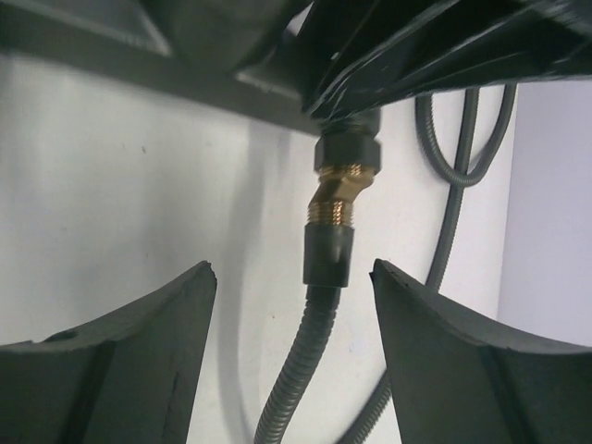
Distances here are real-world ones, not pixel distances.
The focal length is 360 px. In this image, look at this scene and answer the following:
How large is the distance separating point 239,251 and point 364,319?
148 millimetres

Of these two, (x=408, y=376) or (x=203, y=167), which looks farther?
(x=203, y=167)

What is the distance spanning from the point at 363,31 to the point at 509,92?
1.575 ft

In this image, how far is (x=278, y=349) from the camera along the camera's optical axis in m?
0.262

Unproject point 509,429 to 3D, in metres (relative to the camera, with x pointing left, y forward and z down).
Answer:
(-0.036, 0.061, 0.035)

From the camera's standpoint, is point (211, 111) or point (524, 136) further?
point (524, 136)

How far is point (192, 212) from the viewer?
19.5 centimetres

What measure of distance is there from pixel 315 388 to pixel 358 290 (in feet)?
0.271

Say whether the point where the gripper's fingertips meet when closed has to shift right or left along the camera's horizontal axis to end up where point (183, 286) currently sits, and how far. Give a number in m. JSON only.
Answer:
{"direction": "left", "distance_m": 0.033}

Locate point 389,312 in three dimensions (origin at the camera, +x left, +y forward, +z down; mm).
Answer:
(-33, 126, 31)

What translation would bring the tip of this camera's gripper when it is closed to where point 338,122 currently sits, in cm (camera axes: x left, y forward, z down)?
(-2.0, 0.5, -5.9)

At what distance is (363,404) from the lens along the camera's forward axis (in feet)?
1.048

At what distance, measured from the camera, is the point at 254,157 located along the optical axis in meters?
0.220

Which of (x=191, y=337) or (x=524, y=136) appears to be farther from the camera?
(x=524, y=136)

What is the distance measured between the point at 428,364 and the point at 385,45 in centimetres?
8.9

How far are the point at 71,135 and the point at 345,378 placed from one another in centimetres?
25.9

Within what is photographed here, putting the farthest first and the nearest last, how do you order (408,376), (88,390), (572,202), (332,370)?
(572,202) > (332,370) > (408,376) > (88,390)

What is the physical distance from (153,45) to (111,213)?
0.074m

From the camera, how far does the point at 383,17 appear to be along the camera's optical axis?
4.28 inches

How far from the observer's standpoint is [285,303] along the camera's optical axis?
0.852ft

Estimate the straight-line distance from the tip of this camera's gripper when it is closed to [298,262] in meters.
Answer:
0.114

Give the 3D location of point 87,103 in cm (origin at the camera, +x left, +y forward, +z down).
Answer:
(8.4, 15.3, -4.9)

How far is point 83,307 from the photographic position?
163 mm

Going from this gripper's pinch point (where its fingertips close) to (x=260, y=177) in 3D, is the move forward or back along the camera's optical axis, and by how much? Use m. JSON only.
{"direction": "forward", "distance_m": 0.076}

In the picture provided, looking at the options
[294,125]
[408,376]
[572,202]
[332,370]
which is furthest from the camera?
[572,202]

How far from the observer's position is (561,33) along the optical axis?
0.362 ft

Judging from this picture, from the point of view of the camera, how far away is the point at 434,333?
0.086 metres
